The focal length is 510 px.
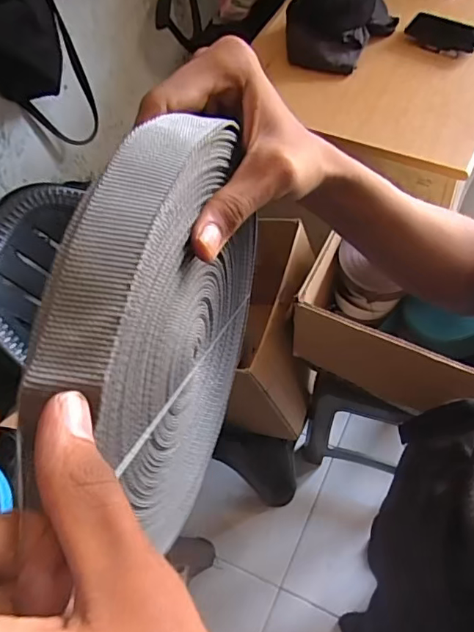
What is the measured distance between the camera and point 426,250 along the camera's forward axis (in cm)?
36.3

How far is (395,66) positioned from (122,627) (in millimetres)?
1218

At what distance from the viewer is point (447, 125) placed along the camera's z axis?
0.994 m

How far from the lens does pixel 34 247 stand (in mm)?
1184

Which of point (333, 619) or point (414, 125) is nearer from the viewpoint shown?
point (414, 125)

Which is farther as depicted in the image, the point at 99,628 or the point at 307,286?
the point at 307,286

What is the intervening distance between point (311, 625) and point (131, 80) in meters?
1.625

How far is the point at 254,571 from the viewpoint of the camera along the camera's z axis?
1.328 m

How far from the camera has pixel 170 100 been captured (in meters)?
0.229

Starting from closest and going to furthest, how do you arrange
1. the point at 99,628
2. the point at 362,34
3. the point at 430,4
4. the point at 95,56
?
1. the point at 99,628
2. the point at 362,34
3. the point at 430,4
4. the point at 95,56

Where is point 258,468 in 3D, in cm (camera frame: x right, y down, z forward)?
(5.8, 36.3, 120.3)

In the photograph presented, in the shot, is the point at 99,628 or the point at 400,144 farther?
the point at 400,144

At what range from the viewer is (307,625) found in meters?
1.247

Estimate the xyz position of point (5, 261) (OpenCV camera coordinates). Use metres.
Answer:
(-0.472, -0.111, 1.135)

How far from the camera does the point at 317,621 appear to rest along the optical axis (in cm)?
124.6

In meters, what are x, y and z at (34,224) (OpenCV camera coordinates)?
(-0.428, -0.197, 1.178)

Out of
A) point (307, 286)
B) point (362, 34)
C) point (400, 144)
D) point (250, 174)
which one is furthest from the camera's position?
point (362, 34)

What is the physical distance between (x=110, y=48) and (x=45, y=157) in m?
0.360

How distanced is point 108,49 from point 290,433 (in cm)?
118.8

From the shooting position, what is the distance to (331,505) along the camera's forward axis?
4.415ft

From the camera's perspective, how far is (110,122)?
1627 millimetres

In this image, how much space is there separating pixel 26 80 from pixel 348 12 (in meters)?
0.743

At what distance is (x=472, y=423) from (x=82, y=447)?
1.494 feet
